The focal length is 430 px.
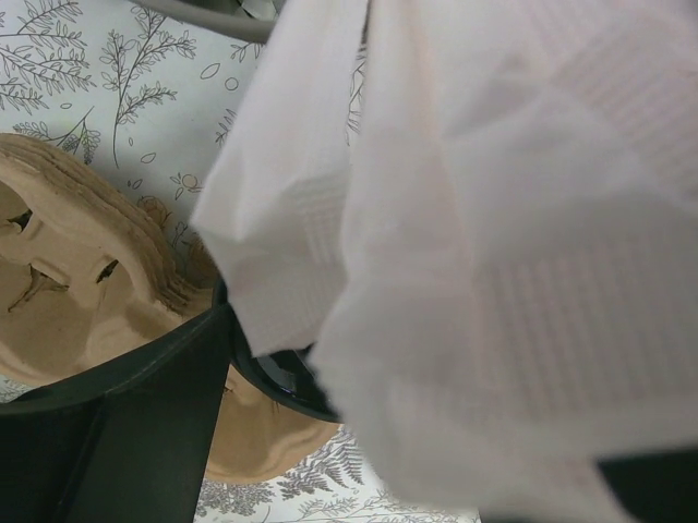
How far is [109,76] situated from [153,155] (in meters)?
0.040

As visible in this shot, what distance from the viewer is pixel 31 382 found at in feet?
0.670

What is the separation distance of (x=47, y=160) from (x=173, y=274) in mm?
68

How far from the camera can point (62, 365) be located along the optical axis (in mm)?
207

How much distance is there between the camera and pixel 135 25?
19.5 centimetres

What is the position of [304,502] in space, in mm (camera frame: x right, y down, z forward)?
(-28, 189, 338)

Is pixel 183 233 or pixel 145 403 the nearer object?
pixel 145 403

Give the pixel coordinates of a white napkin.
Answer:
[491,251]

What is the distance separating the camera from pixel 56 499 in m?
0.061

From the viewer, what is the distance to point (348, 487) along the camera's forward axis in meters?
0.330

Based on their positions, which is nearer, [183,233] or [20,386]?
[183,233]

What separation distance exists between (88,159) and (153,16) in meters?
0.079

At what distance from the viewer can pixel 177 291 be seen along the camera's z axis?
199 mm

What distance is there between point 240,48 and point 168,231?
0.342ft

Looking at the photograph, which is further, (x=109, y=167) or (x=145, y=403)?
(x=109, y=167)

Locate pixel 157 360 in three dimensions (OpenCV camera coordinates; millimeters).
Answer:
(-41, 21, 94)

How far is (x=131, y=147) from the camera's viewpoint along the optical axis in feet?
0.718

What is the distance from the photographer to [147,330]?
0.192m
